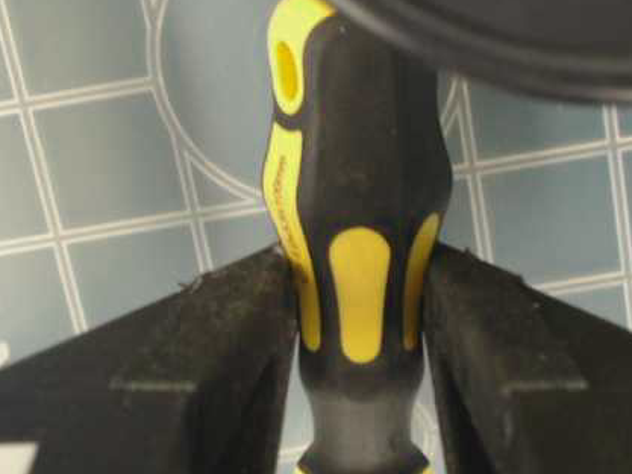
Q1. Where in the image can you see a screwdriver? Write "None" for anything that's not in the picture.
A1. (346, 264)

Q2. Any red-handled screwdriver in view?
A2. no

